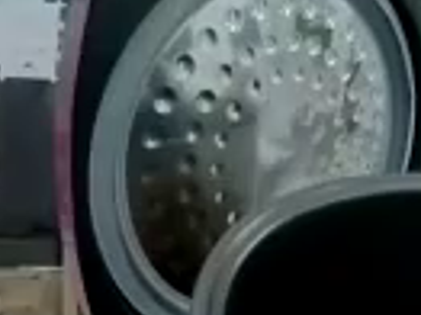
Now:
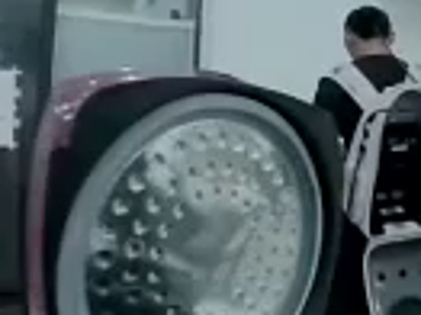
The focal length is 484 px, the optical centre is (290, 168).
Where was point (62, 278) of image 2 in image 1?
[97, 162]
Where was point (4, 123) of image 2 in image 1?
[47, 56]
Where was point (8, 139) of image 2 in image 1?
[49, 72]
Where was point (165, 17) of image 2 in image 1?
out of view
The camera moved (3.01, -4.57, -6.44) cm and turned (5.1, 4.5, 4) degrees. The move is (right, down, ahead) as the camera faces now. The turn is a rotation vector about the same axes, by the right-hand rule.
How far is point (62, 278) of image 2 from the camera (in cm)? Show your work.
Same point in image 1: (97, 162)
Lens distortion: too large to triangulate
Depth ≈ 25.3 cm
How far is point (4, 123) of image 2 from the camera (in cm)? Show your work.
Same point in image 1: (47, 56)
Lens distortion: too large to triangulate
Depth ≈ 252.4 cm
